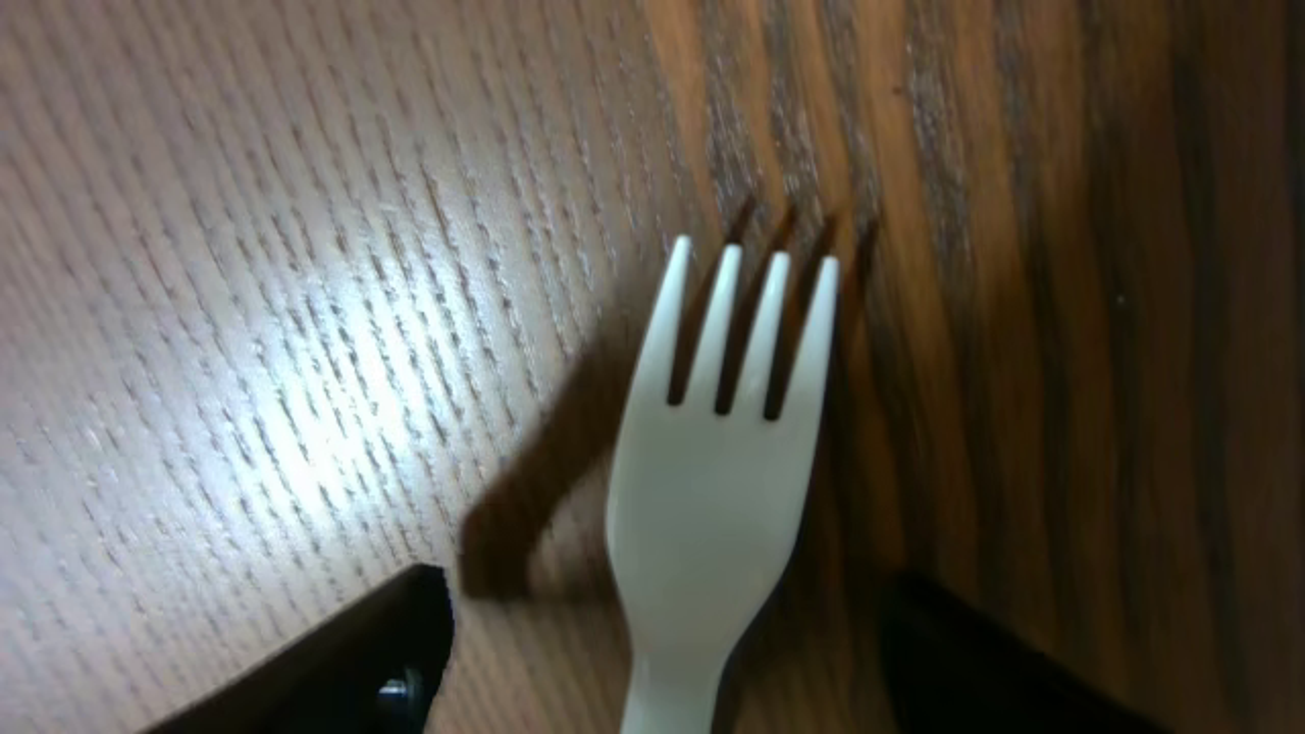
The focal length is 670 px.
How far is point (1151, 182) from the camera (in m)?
0.078
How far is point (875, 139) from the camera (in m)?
0.079
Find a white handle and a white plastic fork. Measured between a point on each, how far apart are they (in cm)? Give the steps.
White handle: at (673, 692), depth ≈ 10.0 cm
White plastic fork: at (708, 469), depth ≈ 9.1 cm
Difference across the image ≈ 3.5 cm
Depth difference = 10.0 - 9.1 = 0.9 cm
Total distance = sqrt(difference across the image^2 + depth difference^2) = sqrt(3.5^2 + 0.9^2) = 3.6 cm
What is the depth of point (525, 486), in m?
0.096
